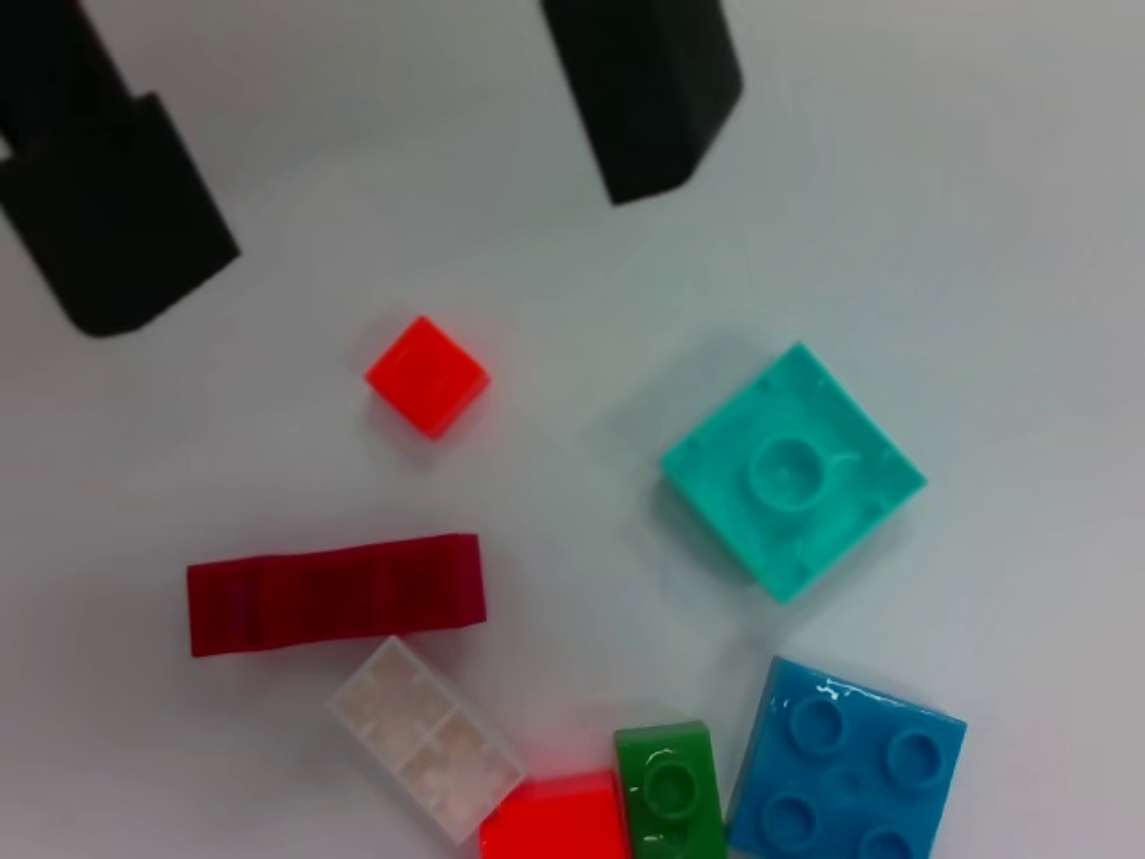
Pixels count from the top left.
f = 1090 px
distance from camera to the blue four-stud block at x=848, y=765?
roughly 17.7 cm

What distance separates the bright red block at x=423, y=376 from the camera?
roughly 18.9 cm

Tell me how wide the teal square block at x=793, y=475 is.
roughly 3.1 cm

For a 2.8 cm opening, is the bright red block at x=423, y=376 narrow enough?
yes

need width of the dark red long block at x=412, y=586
roughly 1.4 cm

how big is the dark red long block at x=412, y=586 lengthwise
roughly 4.9 cm

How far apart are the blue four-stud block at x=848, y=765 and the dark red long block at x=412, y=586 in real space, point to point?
roughly 7.7 cm

